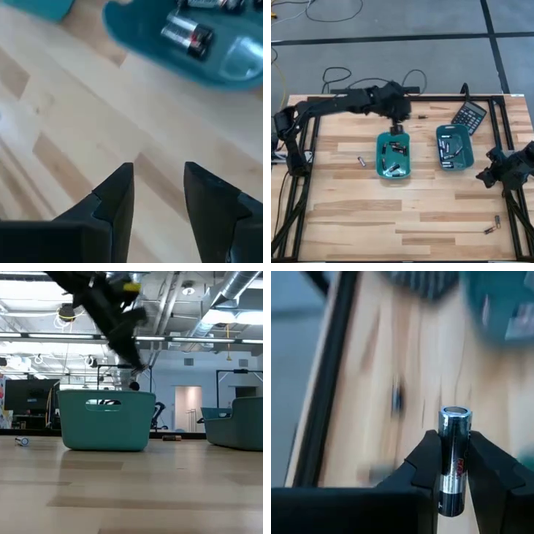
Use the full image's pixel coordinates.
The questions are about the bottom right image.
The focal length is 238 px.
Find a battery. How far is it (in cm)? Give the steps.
Pixel: (456, 456)
Opposite edges: (447, 516), (455, 406)
Span in pixels = sqrt((455 - 447)^2 + (516 - 406)^2) = 110 px
Physical span: about 4.6 cm
Depth = focal length * physical span / span in pixels = 238 * 4.6 / 110 = 10.0 cm
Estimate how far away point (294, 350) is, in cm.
133.0
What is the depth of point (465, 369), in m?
0.294
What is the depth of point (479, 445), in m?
0.091
